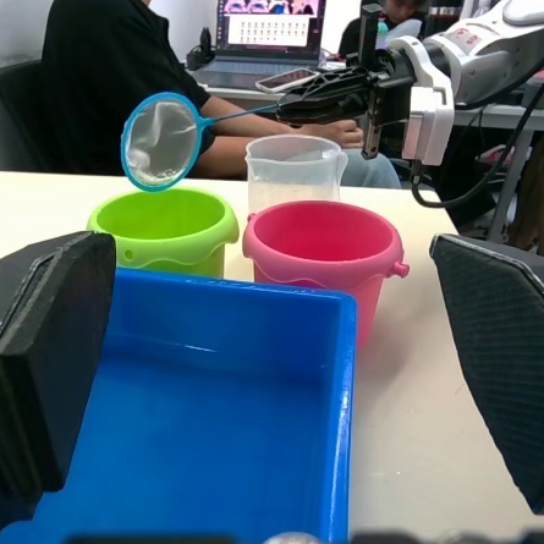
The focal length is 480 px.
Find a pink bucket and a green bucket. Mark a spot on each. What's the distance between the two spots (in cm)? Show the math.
Pink bucket: at (312, 243), depth ~ 39.6 cm
Green bucket: at (165, 225), depth ~ 42.3 cm
Offset in the image plane ~ 12.6 cm
Depth offset = 42.3 - 39.6 = 2.7 cm
Straight-line distance = sqrt(offset in the image plane**2 + depth offset**2) = sqrt(12.6**2 + 2.7**2) = 12.9 cm
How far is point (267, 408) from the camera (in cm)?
30.7
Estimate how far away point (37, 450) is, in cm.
6.4
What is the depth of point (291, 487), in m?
0.257
